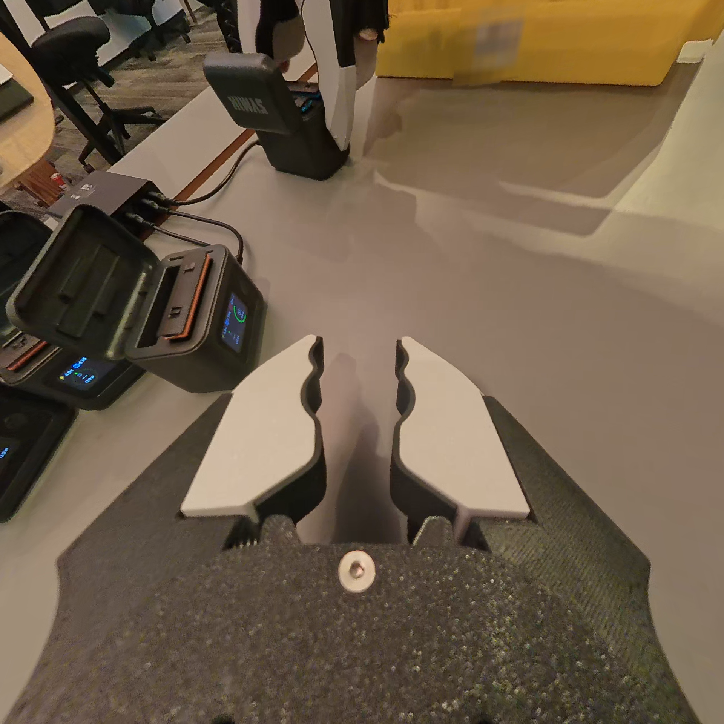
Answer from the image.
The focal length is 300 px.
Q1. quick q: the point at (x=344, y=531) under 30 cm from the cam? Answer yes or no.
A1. yes

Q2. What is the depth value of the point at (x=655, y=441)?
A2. 13.2 cm

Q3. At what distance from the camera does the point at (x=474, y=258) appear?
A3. 19.9 cm

